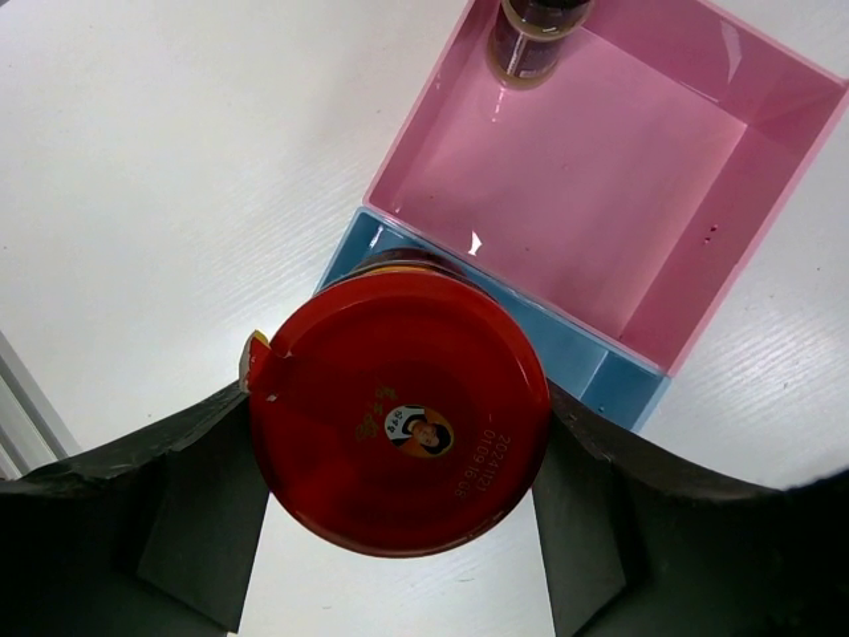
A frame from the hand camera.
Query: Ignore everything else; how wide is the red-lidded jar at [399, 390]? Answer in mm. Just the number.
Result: 64
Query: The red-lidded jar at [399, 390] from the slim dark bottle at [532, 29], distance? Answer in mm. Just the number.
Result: 183
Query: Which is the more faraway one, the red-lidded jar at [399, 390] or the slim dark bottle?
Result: slim dark bottle
